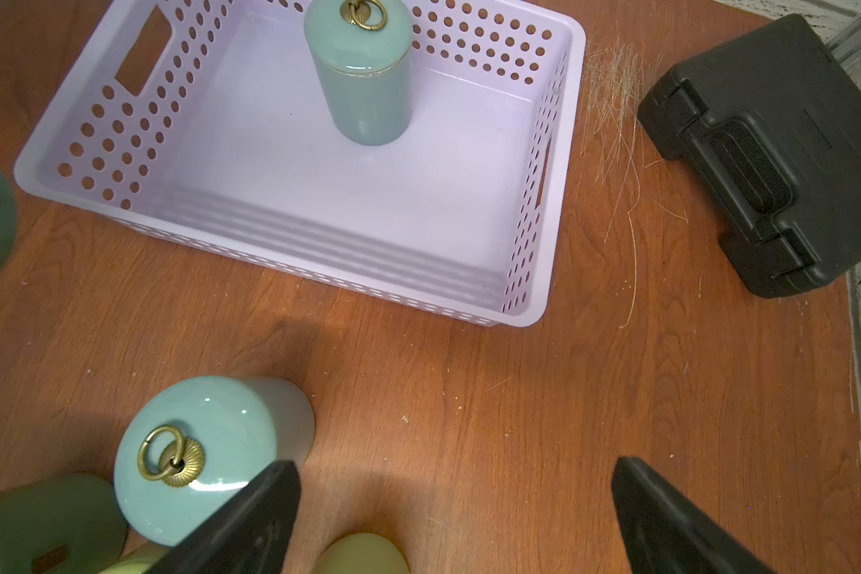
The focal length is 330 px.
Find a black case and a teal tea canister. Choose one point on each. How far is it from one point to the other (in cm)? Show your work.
Black case: at (817, 183), depth ≈ 29.5 cm
Teal tea canister: at (356, 31), depth ≈ 23.5 cm
Offset across the image ≈ 40.1 cm
Depth offset = 29.5 − 23.5 = 6.0 cm
Straight-line distance = √(offset across the image² + depth offset²) = √(40.1² + 6.0²) = 40.5 cm
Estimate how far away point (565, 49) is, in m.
0.288
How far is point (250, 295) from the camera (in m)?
0.277
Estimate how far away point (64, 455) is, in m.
0.238
